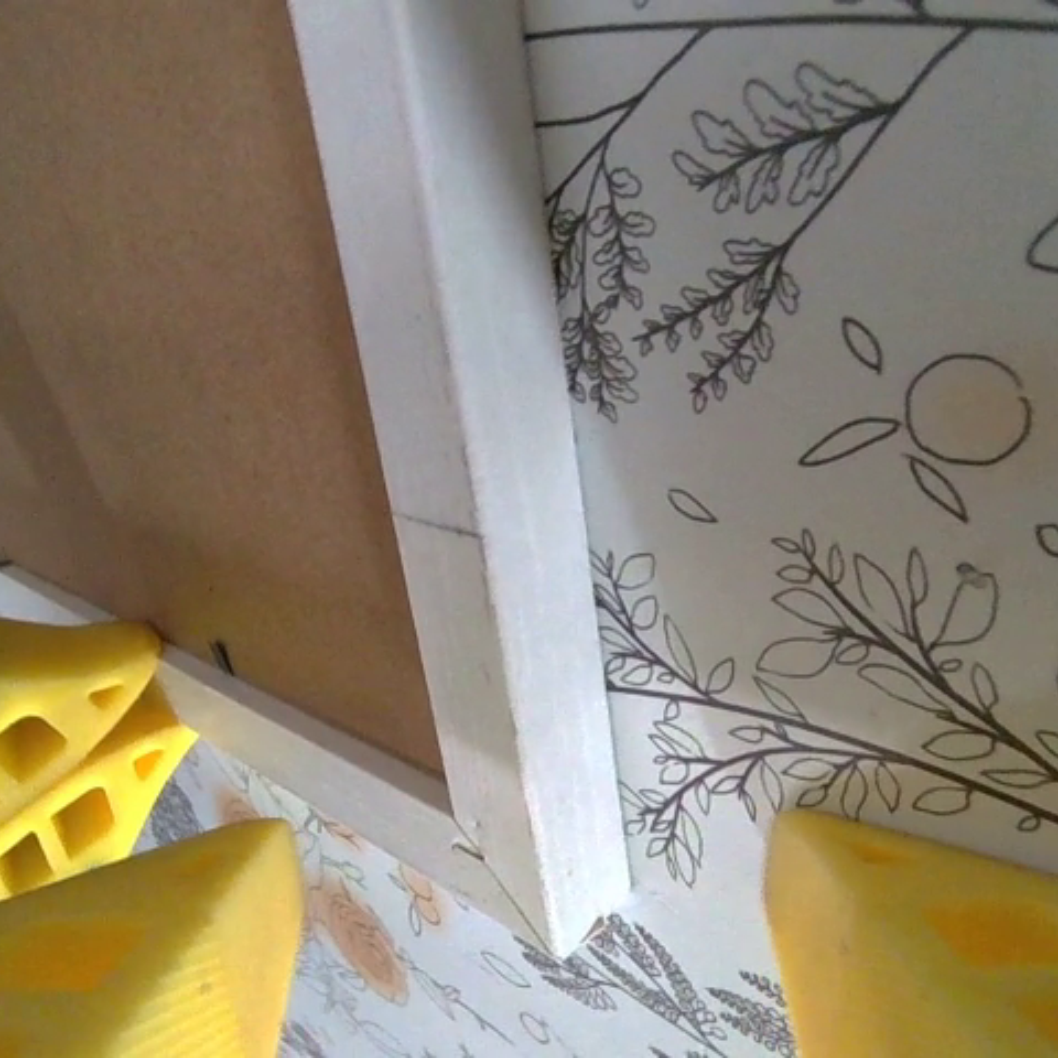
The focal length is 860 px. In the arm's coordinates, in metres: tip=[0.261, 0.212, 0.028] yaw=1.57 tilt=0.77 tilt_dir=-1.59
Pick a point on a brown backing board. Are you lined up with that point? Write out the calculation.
Brown backing board: pixel (71, 236)
Going straight down, the gripper lands at: (577, 820)
Offset right in the picture: about -0.108 m
Offset up in the picture: about 0.058 m
Picture right, in the arm's axes = (cos(yaw), sin(yaw)) = (cos(1.57), sin(1.57)) = (0.001, 1.000)
Picture up, in the arm's axes = (-sin(yaw), cos(yaw)) = (-1.000, 0.001)
Move = offset right * picture right + offset up * picture up = -0.108 * (0.001, 1.000) + 0.058 * (-1.000, 0.001) = (-0.058, -0.108) m
Goal = tip + move = (0.261, 0.212) + (-0.058, -0.108) = (0.203, 0.104) m
Length of the move = sqrt((-0.058)^2 + (-0.108)^2) = 0.123 m
Lined up (within 0.02 m)? 0.123 >= 0.02, so no
